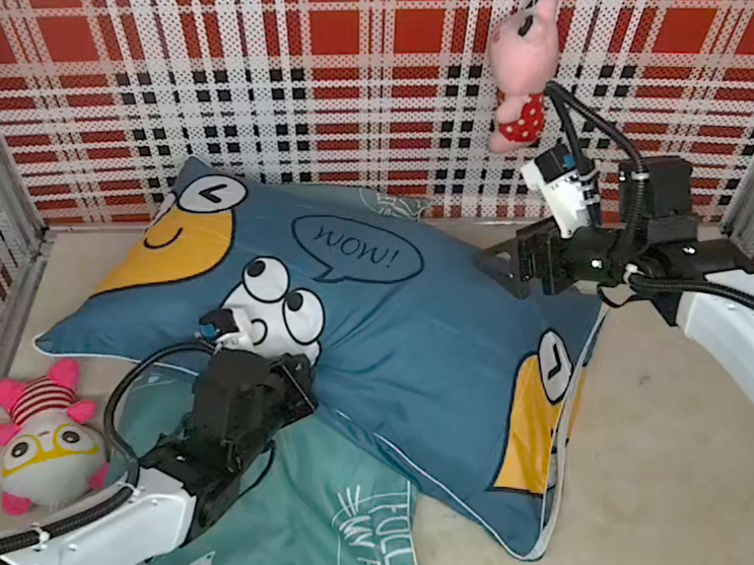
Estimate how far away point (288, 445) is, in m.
0.90
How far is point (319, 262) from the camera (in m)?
0.90
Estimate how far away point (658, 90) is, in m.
1.09
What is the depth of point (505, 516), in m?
0.86
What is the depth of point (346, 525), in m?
0.85
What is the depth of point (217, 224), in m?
0.94
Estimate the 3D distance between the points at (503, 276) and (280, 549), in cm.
41.2
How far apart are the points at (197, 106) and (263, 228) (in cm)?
29.2
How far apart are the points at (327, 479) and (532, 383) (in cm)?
27.1
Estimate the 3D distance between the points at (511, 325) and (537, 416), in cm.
12.1
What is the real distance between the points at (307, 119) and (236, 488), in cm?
63.5
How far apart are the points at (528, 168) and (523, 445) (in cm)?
32.0
